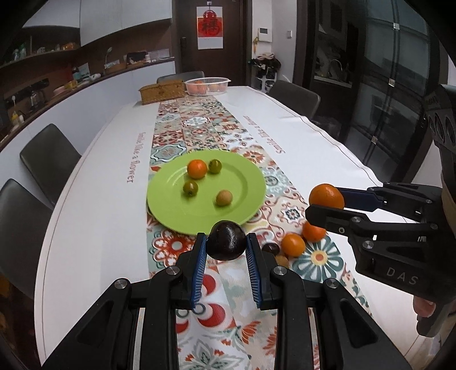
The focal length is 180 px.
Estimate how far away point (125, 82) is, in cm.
134.5
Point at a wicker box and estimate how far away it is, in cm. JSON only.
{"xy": [167, 90], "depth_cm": 81.1}
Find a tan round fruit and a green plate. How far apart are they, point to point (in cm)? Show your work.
Tan round fruit: pixel (224, 198), depth ≈ 28.7 cm
Green plate: pixel (182, 213), depth ≈ 28.4 cm
Gap across the image ≈ 7.3 cm
Depth gap = 28.7 - 28.4 = 0.3 cm
Total distance = √(gap across the image² + depth gap²) = √(7.3² + 0.3²) = 7.3 cm
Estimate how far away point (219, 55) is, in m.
1.79
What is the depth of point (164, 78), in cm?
100.5
